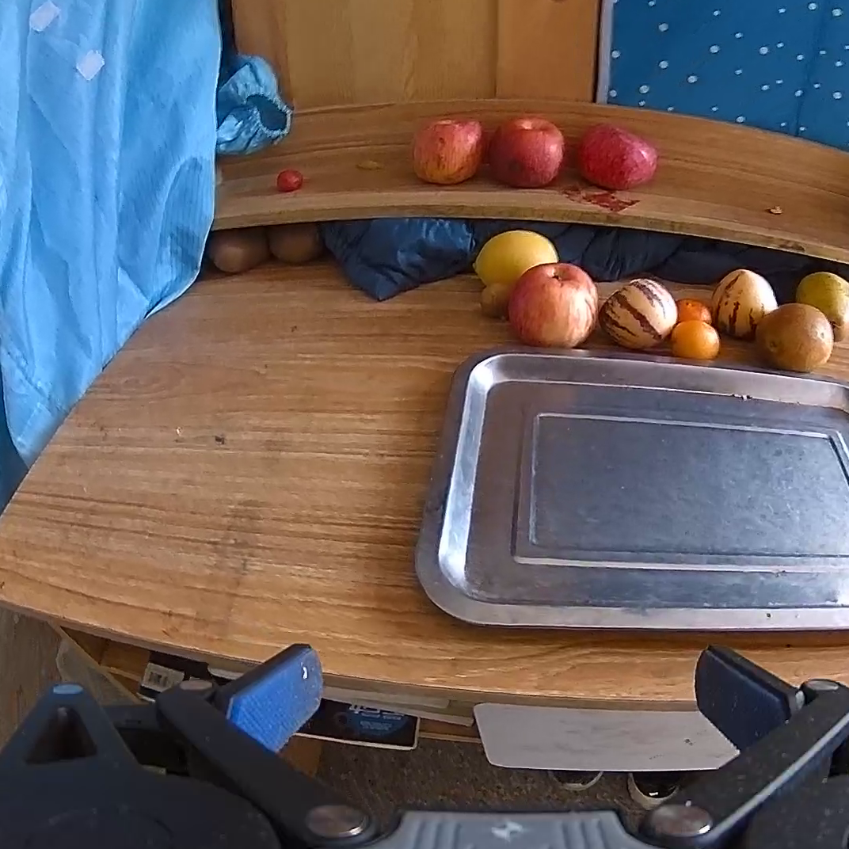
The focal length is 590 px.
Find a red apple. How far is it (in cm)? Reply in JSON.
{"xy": [552, 306], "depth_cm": 36.8}
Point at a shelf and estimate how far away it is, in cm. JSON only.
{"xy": [782, 197], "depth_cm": 47.2}
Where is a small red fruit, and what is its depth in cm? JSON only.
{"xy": [288, 179], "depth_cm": 45.1}
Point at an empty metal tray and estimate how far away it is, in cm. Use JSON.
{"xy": [457, 466], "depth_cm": 31.3}
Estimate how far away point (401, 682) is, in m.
0.25
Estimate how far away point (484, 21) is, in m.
0.39
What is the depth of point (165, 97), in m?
0.35
